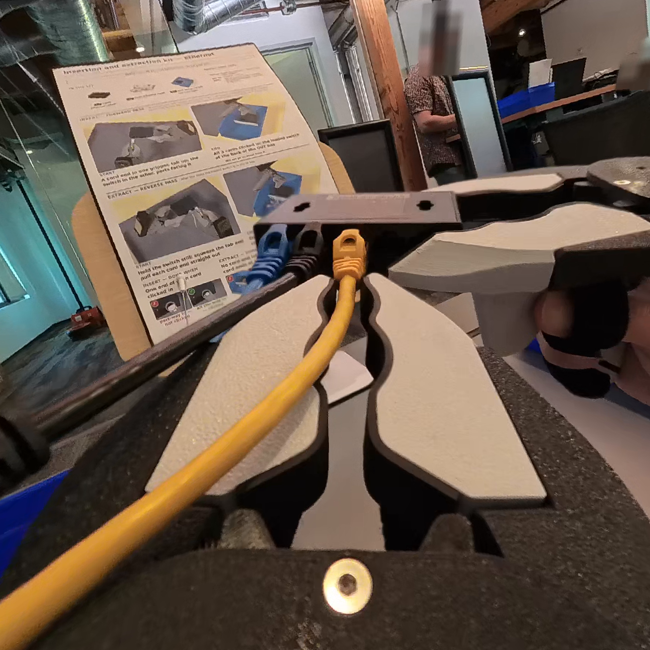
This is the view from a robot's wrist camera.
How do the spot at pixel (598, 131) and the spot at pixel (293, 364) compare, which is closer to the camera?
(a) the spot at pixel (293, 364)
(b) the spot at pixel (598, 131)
a
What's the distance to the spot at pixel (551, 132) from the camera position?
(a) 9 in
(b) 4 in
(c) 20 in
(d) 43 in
d
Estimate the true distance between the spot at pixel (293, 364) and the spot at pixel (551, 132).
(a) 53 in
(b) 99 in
a
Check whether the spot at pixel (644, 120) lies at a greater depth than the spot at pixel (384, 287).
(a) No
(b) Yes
b
